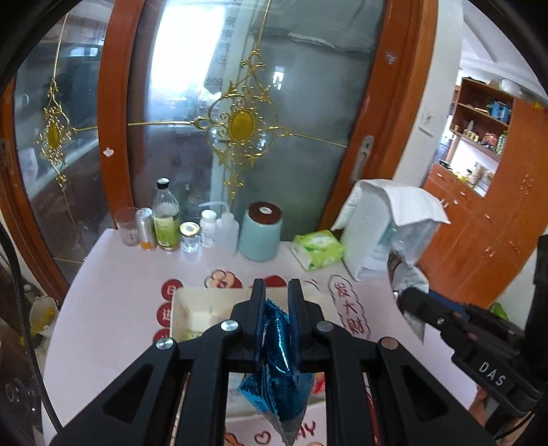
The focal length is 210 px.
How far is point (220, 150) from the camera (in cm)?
49.2
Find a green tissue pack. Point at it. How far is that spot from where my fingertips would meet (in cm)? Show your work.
Where the fingertips would meet: at (272, 287), depth ≈ 13.1 cm
Green tissue pack: at (318, 249), depth ≈ 57.1 cm
Forward = object depth - fingertip depth = 57.1 - 13.1 = 44.0 cm
Right of the fingertips ≈ 12.7 cm
Down from the fingertips ≈ 1.3 cm
Straight-line distance = √(forward² + right² + down²) = √(44.0² + 12.7² + 1.3²) = 45.8 cm
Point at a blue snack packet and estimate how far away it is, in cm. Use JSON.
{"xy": [278, 390], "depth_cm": 7.7}
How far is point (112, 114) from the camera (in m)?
0.340
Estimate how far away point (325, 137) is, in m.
0.516
